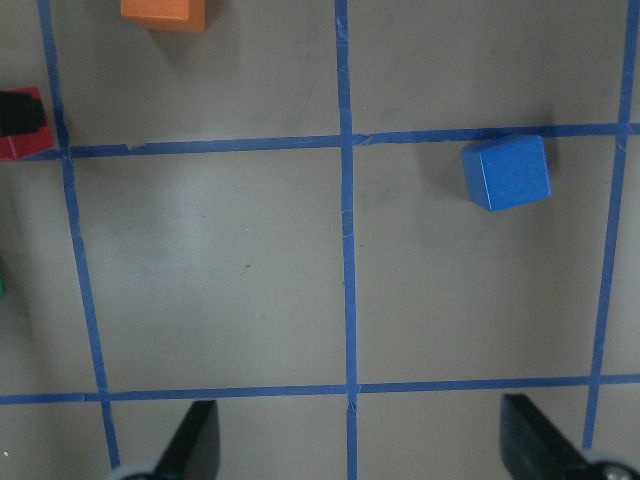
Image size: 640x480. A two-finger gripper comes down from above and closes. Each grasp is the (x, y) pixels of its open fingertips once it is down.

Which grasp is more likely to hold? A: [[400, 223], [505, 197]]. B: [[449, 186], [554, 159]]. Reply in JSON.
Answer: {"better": "B", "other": "finger_hits_object"}

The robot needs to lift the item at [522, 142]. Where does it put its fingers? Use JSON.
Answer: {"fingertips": [[496, 128], [505, 212]]}

